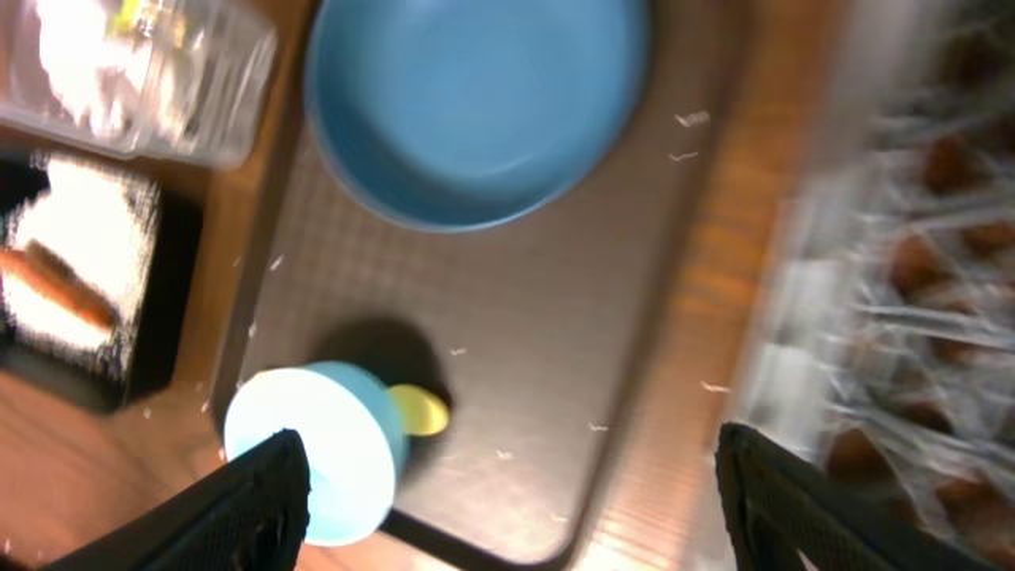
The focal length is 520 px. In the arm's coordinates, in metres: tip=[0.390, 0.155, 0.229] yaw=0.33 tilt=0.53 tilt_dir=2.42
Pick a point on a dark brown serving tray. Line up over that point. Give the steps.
Dark brown serving tray: pixel (501, 314)
Going straight down, the gripper lands at: (610, 350)
Error right in the picture ≈ -0.070 m
Error up in the picture ≈ 0.021 m
Picture right, in the arm's axes = (cos(yaw), sin(yaw)) = (cos(0.33), sin(0.33)) = (0.946, 0.324)
Picture up, in the arm's axes = (-sin(yaw), cos(yaw)) = (-0.324, 0.946)
Move = error right × picture right + error up × picture up = -0.070 × (0.946, 0.324) + 0.021 × (-0.324, 0.946) = (-0.073, -0.003) m
Target = tip + move = (0.390, 0.155) + (-0.073, -0.003) = (0.317, 0.152) m
Length of the move = √((-0.073)² + (-0.003)²) = 0.073 m
Already lined up (within 0.02 m)? 0.073 ≥ 0.02, so no
